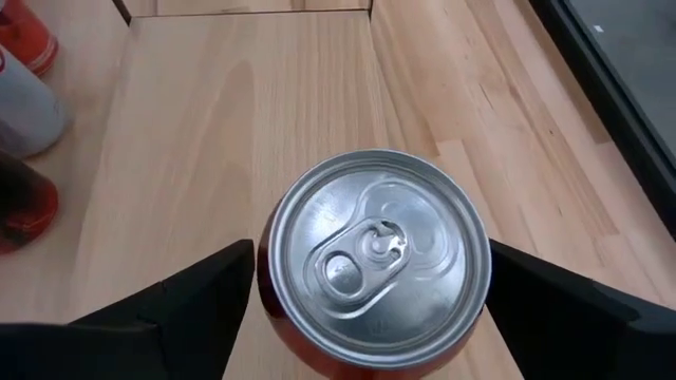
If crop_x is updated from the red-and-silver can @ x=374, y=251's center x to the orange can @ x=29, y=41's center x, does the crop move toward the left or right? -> left
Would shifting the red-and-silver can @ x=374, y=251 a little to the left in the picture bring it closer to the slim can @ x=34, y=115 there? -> yes
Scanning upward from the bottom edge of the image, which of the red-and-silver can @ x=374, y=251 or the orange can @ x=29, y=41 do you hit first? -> the red-and-silver can
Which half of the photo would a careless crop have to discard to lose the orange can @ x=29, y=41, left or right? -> left
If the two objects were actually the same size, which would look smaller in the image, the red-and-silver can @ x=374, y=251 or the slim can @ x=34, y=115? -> the slim can
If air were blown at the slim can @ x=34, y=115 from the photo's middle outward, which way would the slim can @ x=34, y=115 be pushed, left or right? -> left
